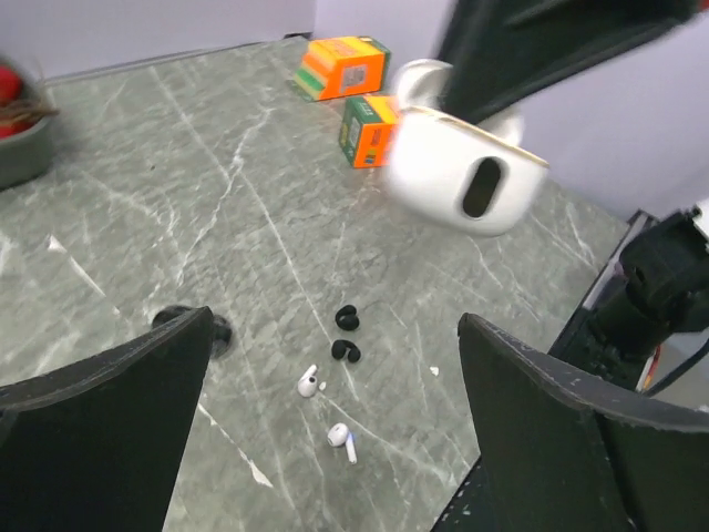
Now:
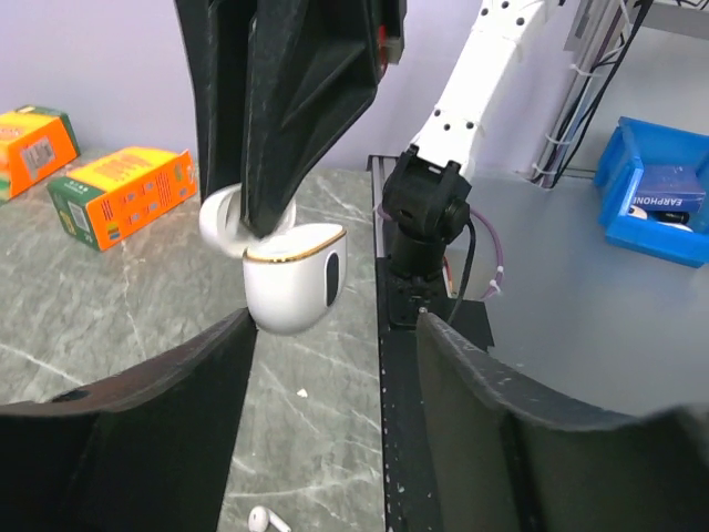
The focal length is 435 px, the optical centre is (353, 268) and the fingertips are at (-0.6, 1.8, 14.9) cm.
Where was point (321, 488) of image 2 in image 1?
[400, 453]
